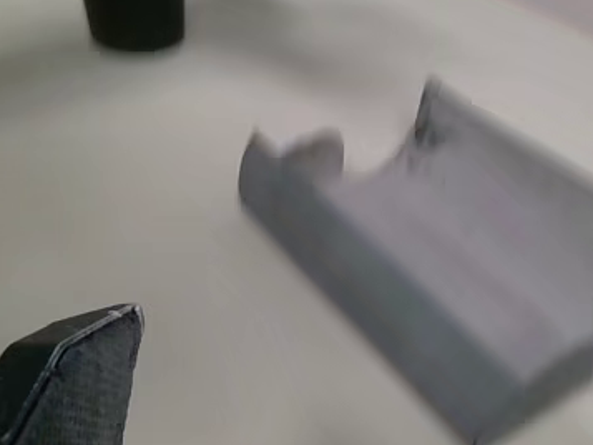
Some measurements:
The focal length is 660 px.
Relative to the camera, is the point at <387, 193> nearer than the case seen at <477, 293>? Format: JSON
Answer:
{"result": false}
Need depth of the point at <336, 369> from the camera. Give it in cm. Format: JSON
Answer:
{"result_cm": 23}
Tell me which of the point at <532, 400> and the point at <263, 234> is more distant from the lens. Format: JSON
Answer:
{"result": "point at <263, 234>"}
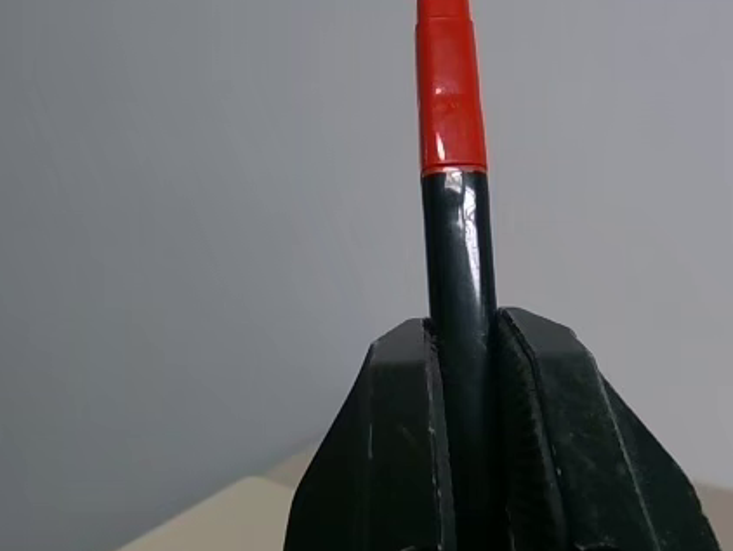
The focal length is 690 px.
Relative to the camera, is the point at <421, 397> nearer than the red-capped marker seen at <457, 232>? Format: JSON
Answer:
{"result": true}
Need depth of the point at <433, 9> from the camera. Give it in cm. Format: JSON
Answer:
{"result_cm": 11}
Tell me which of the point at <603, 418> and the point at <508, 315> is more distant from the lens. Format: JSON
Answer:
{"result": "point at <508, 315>"}
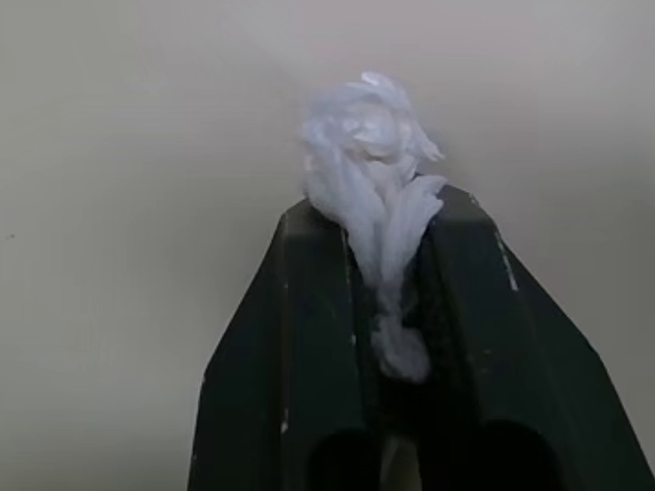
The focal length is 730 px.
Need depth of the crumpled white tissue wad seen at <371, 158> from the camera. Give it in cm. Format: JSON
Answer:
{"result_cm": 8}
